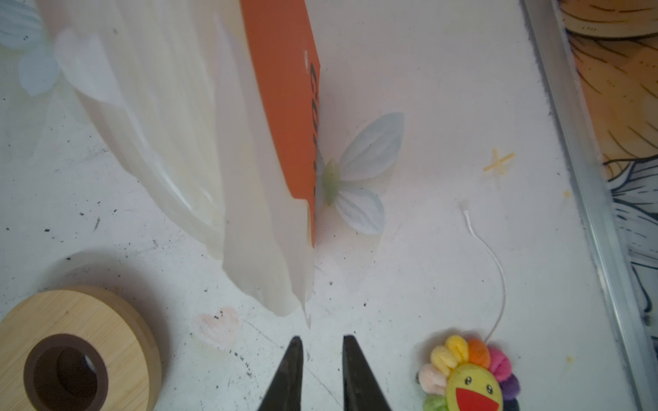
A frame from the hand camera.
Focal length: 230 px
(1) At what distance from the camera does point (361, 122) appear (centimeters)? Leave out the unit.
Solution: 17.3
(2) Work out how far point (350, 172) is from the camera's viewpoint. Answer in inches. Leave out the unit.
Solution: 6.9
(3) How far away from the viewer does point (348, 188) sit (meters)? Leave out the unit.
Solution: 0.175
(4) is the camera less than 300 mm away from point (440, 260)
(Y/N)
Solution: Y
